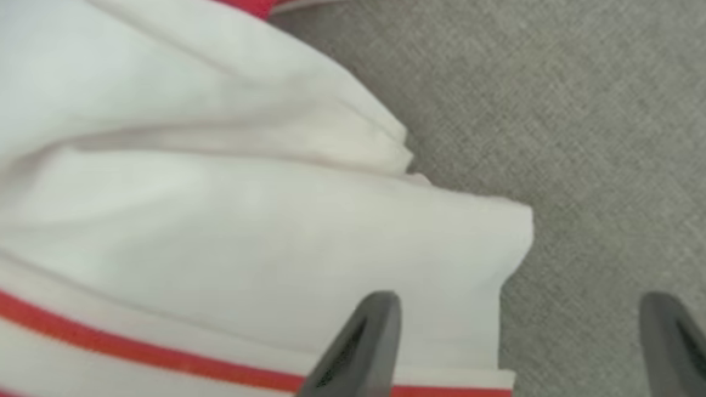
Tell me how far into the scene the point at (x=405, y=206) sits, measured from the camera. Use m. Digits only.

0.127

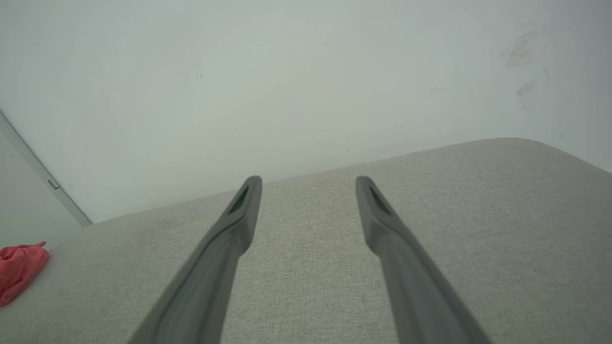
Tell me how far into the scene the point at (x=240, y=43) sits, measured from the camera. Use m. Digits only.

0.545

